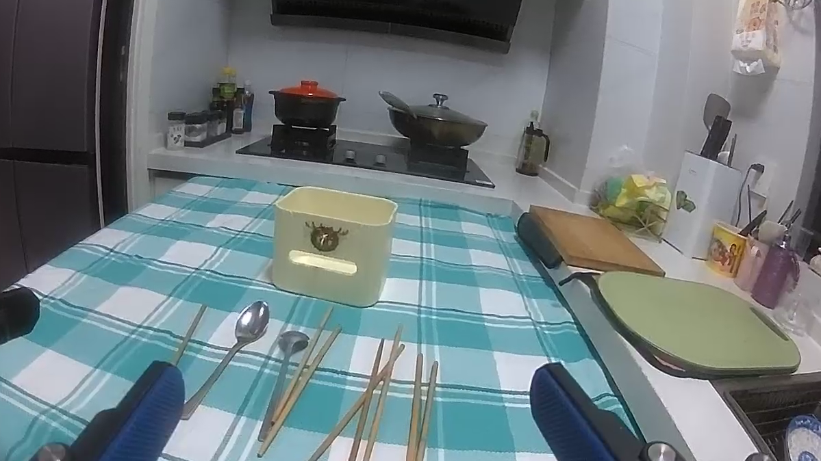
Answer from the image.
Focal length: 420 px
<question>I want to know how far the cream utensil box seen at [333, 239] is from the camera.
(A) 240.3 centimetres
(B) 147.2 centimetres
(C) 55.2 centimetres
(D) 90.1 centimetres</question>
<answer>(C) 55.2 centimetres</answer>
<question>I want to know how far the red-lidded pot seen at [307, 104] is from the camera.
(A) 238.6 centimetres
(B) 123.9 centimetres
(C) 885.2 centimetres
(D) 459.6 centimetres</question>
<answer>(B) 123.9 centimetres</answer>
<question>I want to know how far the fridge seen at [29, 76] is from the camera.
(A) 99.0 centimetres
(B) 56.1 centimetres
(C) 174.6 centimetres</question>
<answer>(A) 99.0 centimetres</answer>
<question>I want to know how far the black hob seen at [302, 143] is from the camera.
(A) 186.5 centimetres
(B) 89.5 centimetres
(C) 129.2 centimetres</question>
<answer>(C) 129.2 centimetres</answer>
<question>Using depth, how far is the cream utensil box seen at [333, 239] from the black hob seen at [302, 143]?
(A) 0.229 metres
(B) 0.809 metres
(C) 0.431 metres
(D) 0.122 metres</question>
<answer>(B) 0.809 metres</answer>
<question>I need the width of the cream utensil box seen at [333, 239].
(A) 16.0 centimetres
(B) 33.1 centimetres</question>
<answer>(A) 16.0 centimetres</answer>
